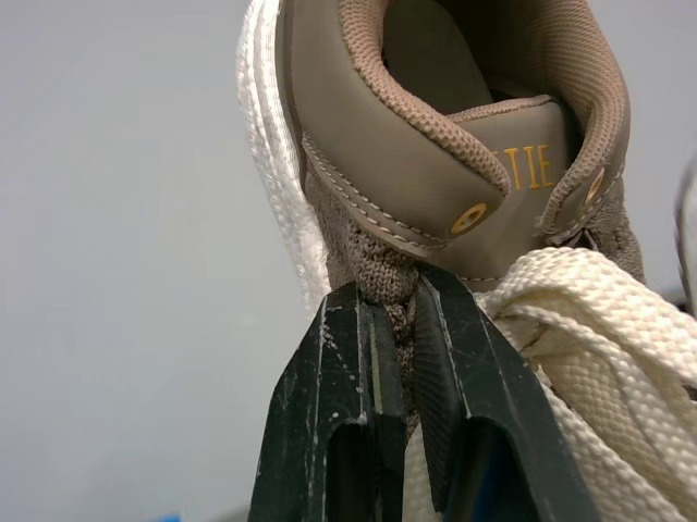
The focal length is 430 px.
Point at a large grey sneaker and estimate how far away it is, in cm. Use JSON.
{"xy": [451, 133], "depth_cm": 6.9}
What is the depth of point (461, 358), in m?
0.065
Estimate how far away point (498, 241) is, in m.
0.099
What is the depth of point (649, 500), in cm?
6.8
